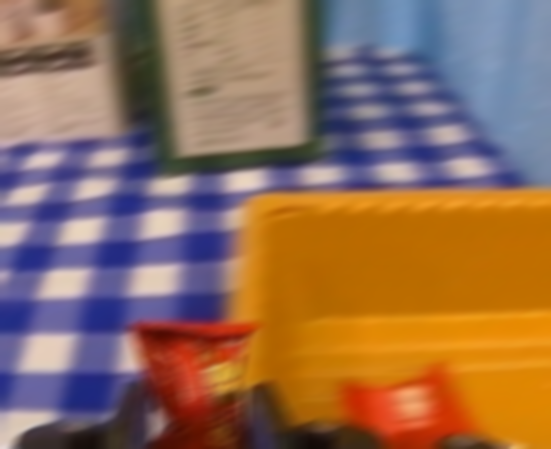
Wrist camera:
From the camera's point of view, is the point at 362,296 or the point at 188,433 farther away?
the point at 362,296
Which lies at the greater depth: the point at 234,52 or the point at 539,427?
the point at 234,52
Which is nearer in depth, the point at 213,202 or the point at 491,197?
the point at 491,197
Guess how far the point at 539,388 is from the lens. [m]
about 0.291 m
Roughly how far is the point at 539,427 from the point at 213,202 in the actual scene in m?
about 0.254 m
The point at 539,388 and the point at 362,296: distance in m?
about 0.106 m
